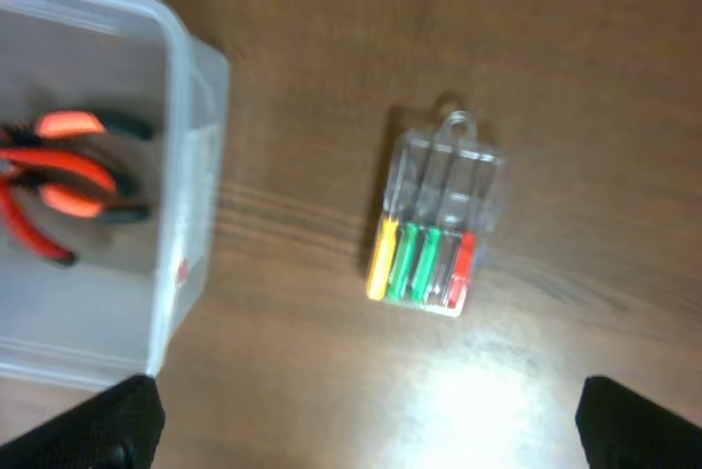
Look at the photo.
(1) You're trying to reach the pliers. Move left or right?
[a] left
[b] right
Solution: a
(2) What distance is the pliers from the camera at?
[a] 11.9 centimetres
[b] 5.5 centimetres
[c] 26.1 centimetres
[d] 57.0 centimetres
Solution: c
